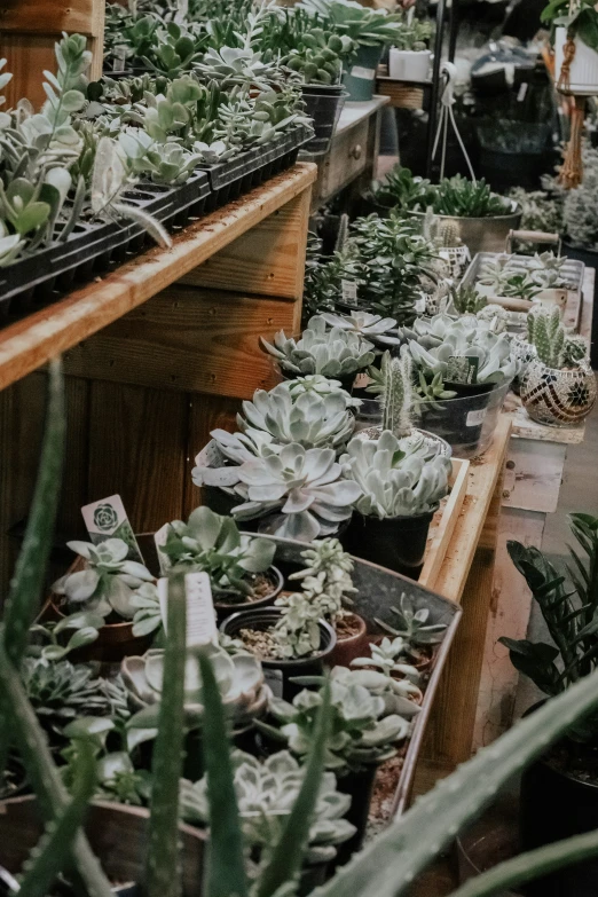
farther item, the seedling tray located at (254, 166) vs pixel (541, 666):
Pixel (541, 666)
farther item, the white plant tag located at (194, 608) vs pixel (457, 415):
Pixel (457, 415)
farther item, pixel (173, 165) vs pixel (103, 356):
Pixel (103, 356)
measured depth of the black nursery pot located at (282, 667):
1.70 m
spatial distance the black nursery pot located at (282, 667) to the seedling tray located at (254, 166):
0.77 m
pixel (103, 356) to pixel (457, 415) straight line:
0.60 m
